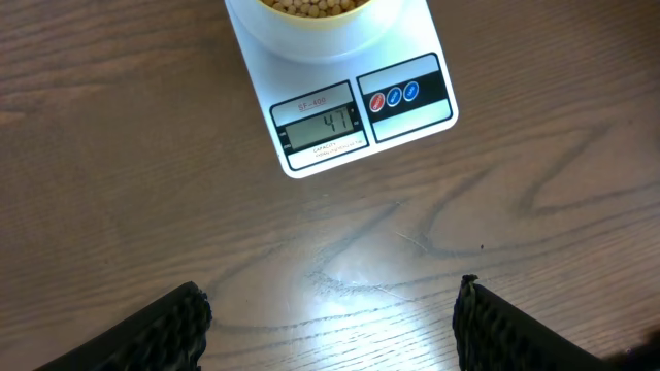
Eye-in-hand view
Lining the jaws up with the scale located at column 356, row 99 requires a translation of 2cm right and 2cm up.
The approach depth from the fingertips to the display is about 19cm.
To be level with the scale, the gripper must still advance 20cm.
